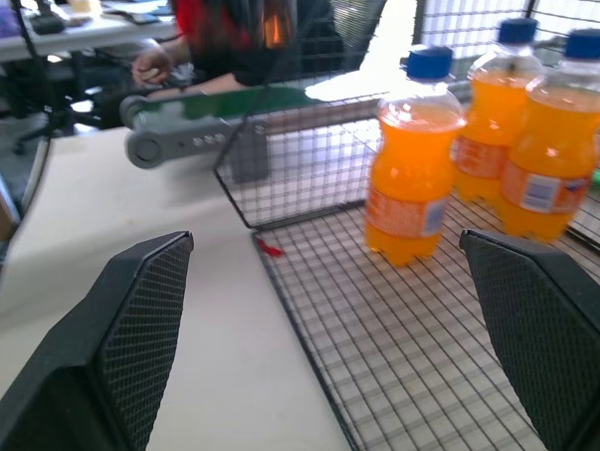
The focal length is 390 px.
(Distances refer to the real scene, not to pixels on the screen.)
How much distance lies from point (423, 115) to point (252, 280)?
0.578 ft

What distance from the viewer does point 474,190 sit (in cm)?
38.3

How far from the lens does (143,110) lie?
1.445 ft

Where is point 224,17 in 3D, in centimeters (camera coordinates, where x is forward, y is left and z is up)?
(84.5, 16.4, 45.3)

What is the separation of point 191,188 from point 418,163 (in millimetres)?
261

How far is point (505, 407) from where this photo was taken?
0.227m

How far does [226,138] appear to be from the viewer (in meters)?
0.403

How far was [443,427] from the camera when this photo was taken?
0.219m

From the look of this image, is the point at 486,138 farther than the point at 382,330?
Yes

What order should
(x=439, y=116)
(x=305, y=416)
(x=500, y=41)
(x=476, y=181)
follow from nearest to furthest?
(x=305, y=416) → (x=439, y=116) → (x=500, y=41) → (x=476, y=181)

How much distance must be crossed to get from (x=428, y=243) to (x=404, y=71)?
0.429ft

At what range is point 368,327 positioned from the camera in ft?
0.910

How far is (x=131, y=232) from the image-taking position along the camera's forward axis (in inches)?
14.84

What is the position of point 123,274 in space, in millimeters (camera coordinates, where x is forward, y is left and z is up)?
(71, 32, -9)

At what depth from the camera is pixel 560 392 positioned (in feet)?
0.218

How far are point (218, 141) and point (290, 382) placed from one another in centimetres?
25.4

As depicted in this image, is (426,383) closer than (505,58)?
Yes

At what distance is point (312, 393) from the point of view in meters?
0.238

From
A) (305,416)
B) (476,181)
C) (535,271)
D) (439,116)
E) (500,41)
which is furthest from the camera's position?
(476,181)

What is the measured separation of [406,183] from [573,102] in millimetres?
131

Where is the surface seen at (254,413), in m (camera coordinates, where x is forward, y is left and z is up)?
(0.229, 0.026, -0.109)

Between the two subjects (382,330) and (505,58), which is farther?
(505,58)

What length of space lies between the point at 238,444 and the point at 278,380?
4.3 cm
